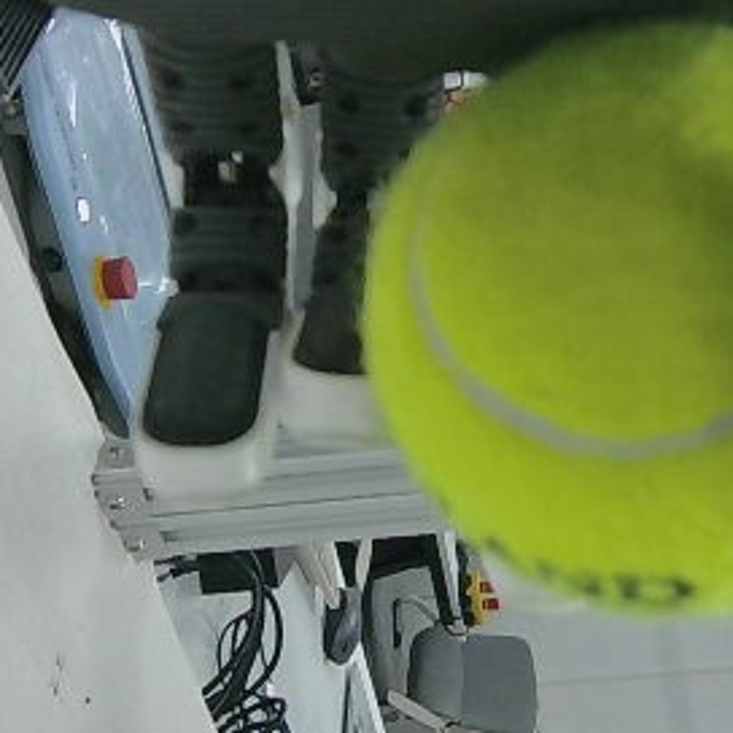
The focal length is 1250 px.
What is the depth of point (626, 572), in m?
0.102
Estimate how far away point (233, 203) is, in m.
0.164
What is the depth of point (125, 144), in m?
0.857
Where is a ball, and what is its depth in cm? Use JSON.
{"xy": [591, 357], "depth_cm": 9.9}
